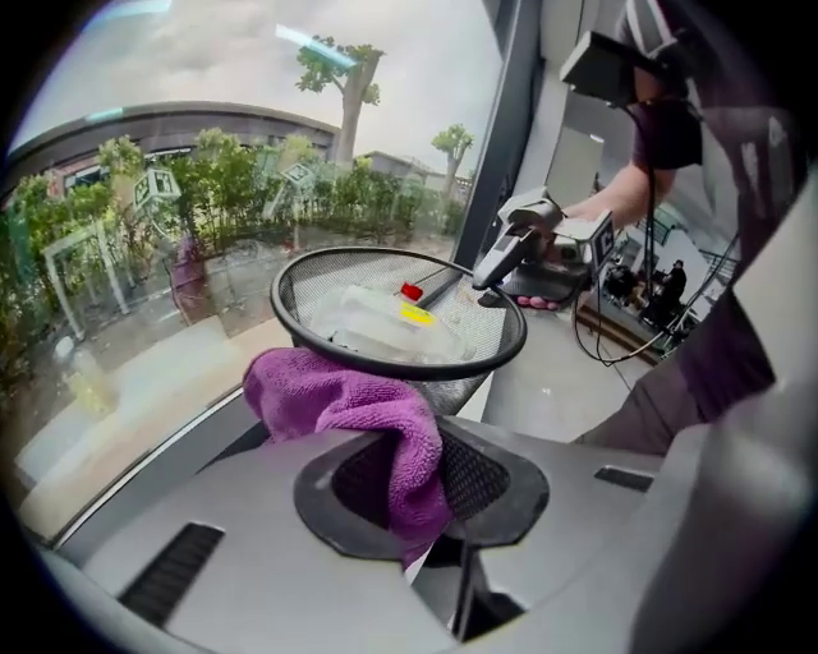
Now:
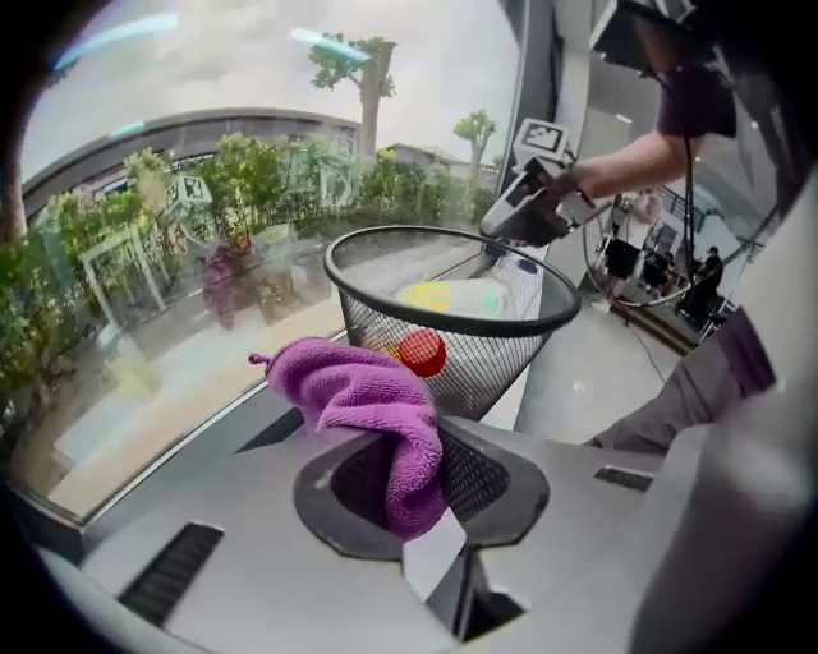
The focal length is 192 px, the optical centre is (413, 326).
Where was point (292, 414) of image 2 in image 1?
[257, 428]
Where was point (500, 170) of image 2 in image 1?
[473, 183]
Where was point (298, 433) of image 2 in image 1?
[262, 444]
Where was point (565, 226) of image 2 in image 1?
moved
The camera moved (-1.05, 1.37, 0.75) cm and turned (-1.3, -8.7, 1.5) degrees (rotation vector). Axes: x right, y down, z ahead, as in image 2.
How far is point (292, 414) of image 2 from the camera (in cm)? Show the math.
In image 1: (257, 428)
Lens distortion: too large to triangulate
Depth: about 25.1 cm
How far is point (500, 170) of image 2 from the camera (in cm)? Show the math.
In image 1: (473, 183)
Lens distortion: too large to triangulate
Depth: about 72.5 cm
